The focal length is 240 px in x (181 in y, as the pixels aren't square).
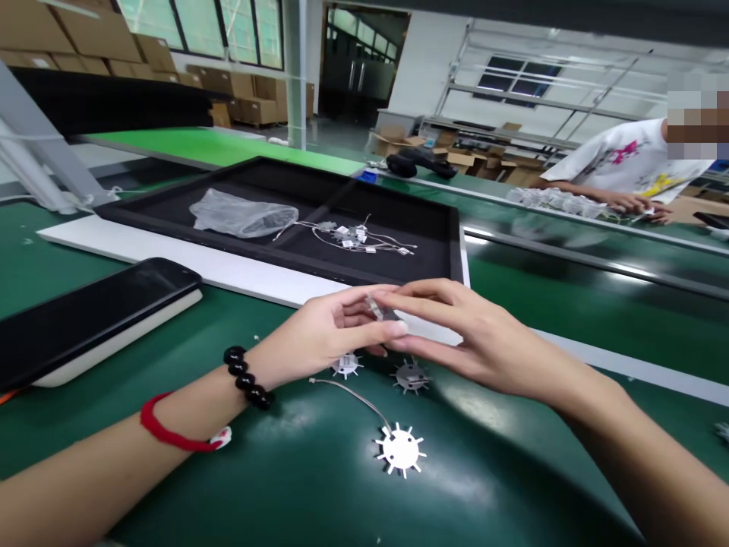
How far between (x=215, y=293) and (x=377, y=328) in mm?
236

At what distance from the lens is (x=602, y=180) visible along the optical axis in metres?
0.994

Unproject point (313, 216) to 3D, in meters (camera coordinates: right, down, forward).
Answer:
(-0.096, -0.141, 0.439)

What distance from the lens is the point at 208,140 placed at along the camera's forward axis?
0.783 m

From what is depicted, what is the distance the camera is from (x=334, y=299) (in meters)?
0.193

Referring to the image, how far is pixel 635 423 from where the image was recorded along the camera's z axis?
0.147 m

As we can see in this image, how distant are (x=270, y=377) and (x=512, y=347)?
0.160 m

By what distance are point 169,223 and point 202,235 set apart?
0.061m

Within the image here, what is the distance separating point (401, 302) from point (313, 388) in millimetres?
163

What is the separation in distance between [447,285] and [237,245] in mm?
293

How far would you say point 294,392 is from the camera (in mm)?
235

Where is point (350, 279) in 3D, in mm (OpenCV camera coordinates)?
(-18, 11, 320)

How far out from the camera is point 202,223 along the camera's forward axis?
0.348 meters

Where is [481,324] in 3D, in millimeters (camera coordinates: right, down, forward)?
(76, 44, 155)

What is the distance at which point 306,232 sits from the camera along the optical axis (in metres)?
0.393

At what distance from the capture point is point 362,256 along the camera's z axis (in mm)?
373

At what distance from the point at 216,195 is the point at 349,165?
20.43 inches

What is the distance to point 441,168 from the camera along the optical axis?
2.826ft
